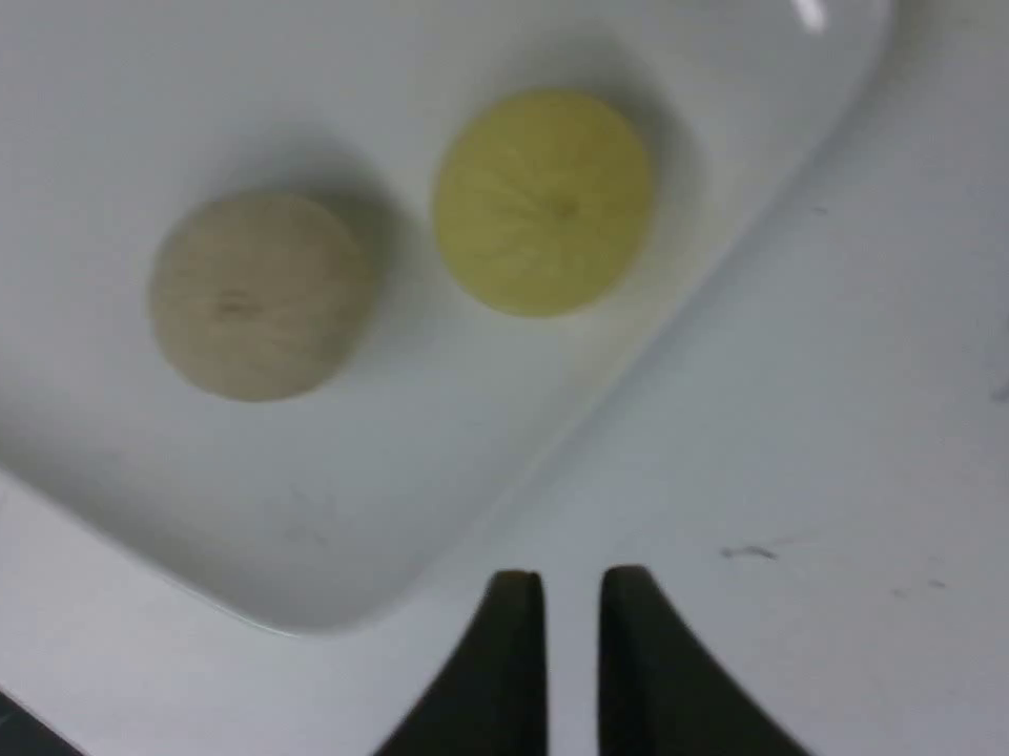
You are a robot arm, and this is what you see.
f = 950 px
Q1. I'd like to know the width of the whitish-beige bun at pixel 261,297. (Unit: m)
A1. 0.052

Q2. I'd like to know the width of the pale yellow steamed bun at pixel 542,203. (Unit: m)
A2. 0.054

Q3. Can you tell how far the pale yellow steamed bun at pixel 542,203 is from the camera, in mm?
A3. 220

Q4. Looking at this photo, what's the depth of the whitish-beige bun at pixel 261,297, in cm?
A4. 22.2

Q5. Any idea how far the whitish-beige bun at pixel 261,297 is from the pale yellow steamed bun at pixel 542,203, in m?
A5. 0.069

